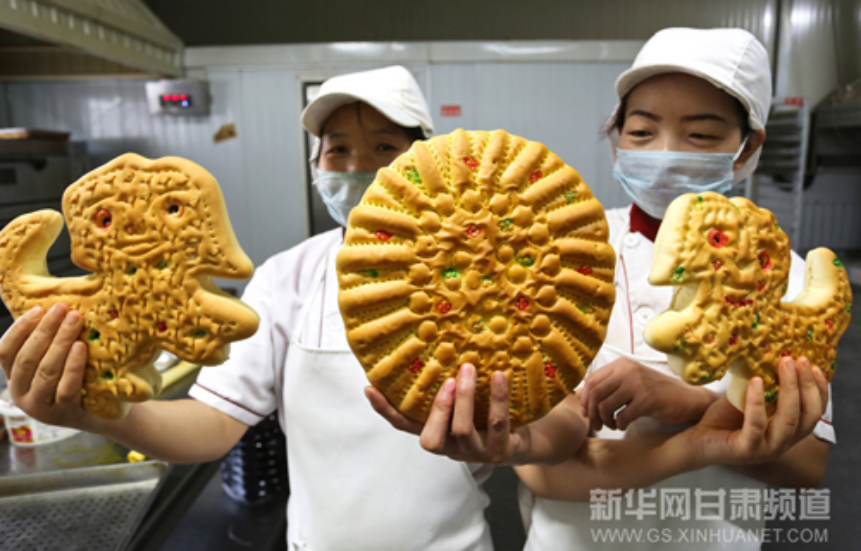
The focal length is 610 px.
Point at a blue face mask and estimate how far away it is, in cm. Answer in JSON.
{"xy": [670, 176], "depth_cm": 91.8}
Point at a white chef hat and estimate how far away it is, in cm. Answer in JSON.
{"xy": [712, 66], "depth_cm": 87.9}
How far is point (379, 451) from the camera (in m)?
1.038
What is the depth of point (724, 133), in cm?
92.4
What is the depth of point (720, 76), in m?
0.876
